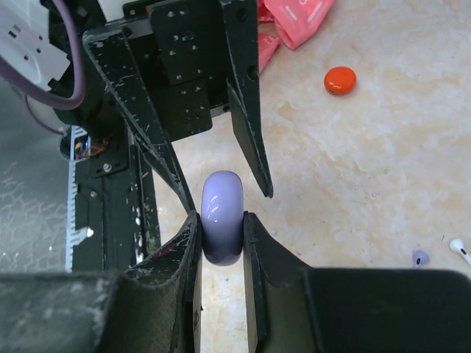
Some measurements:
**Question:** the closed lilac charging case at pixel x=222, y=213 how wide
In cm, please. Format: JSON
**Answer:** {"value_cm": 1.9}

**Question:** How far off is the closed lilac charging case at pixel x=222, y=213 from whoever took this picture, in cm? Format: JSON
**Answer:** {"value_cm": 12.8}

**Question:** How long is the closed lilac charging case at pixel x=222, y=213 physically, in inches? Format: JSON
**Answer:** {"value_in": 1.8}

